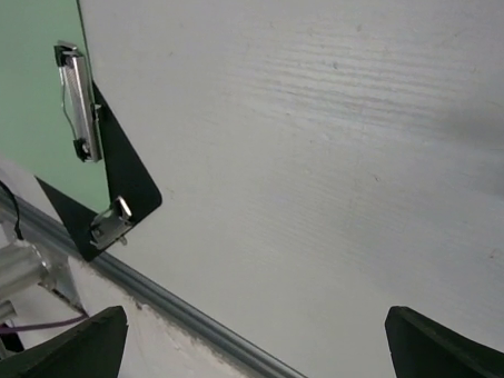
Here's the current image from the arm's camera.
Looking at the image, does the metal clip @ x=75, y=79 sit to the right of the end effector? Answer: no
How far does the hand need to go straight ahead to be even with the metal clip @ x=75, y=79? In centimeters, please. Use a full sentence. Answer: The along-axis distance from the fingertips to the metal clip @ x=75, y=79 works out to 24.5 centimeters.
